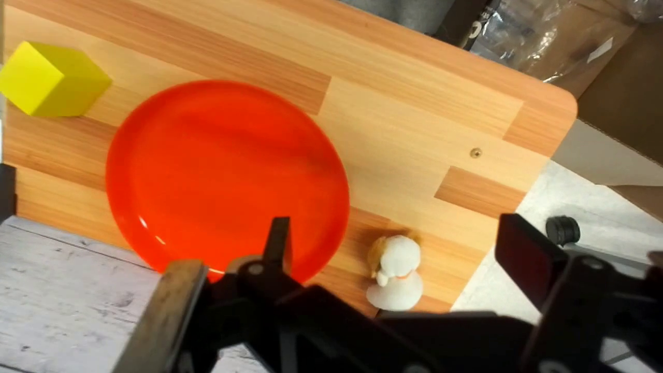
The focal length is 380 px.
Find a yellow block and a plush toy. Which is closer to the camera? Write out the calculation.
Yellow block: at (54, 80), depth ≈ 24.1 cm
Plush toy: at (398, 270), depth ≈ 30.7 cm
Depths: 24.1 < 30.7
Answer: yellow block
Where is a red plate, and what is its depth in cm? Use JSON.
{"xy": [228, 176], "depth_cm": 30.7}
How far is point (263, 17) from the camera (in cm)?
25.5
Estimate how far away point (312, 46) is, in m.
0.26
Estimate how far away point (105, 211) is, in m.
0.33
